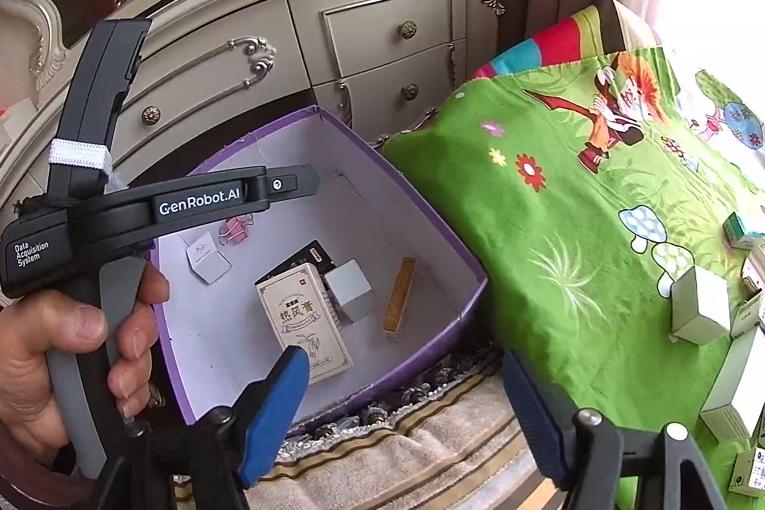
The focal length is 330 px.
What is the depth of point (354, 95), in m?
0.43
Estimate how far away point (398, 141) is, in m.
0.30
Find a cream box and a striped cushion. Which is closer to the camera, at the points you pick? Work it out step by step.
Cream box: at (306, 321), depth ≈ 25.9 cm
Striped cushion: at (402, 490), depth ≈ 12.2 cm
Comparison: 12.2 < 25.9
Answer: striped cushion
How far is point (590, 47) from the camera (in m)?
0.29
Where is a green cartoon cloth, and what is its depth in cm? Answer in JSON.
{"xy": [560, 199], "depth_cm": 24.3}
